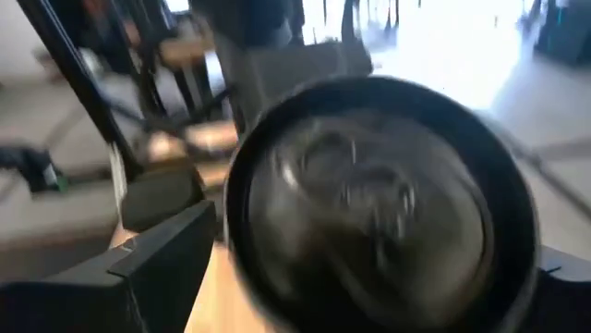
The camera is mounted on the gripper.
Operator: Compare the depth of the spot at (193,237) and the spot at (586,255); which is closer to the camera?
Options: the spot at (193,237) | the spot at (586,255)
Robot: the spot at (193,237)
Operator: Quick one: depth of the spot at (452,46)?
Options: 11 ft | 20 ft
Robot: 11 ft
Operator: The spot at (89,147) or the spot at (546,61): which one is farther away from the camera?
Options: the spot at (546,61) | the spot at (89,147)
Robot: the spot at (546,61)
